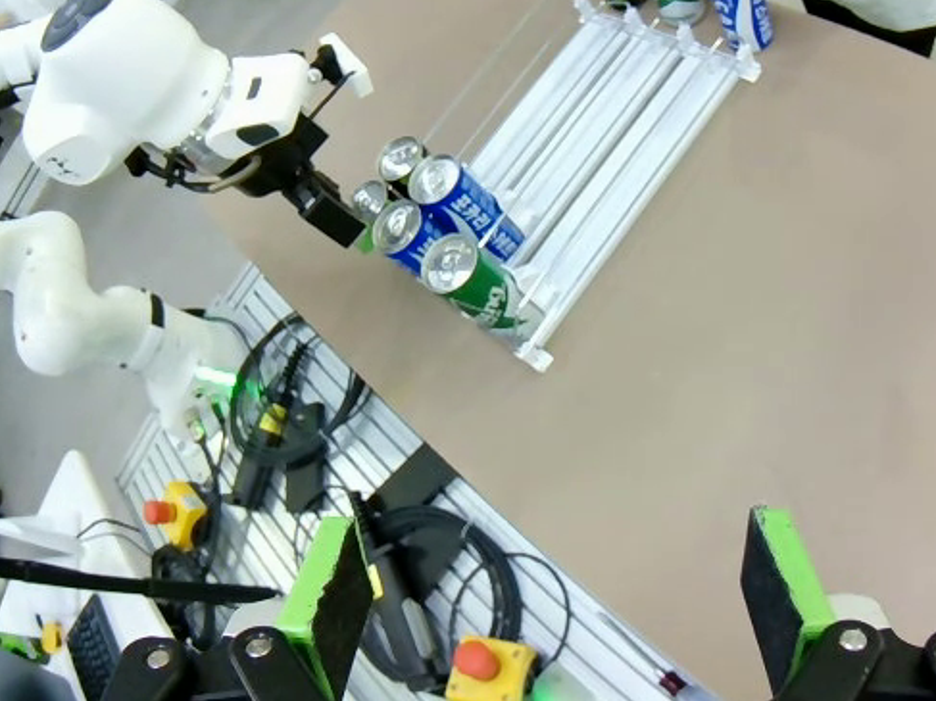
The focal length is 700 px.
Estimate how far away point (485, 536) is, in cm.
76.4
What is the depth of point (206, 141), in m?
0.459
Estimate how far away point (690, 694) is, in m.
0.618
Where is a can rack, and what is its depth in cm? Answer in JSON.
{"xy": [596, 135], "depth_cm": 71.8}
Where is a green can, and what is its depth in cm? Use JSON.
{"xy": [460, 271], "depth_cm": 54.6}
